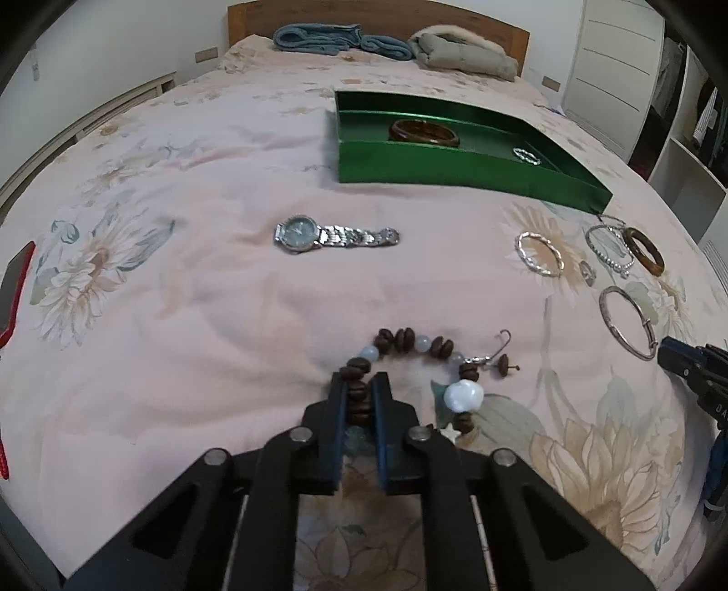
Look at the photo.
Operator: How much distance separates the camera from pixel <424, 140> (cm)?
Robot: Pixel <424, 140> sits about 23.3 centimetres away.
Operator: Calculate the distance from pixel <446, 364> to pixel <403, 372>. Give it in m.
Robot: 0.020 metres
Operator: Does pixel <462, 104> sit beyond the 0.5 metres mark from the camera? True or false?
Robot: false
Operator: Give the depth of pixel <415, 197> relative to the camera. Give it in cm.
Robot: Its depth is about 18.6 centimetres.
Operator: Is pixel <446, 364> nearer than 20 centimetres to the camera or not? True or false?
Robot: true
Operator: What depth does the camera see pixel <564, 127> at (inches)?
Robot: About 23.3 inches from the camera.
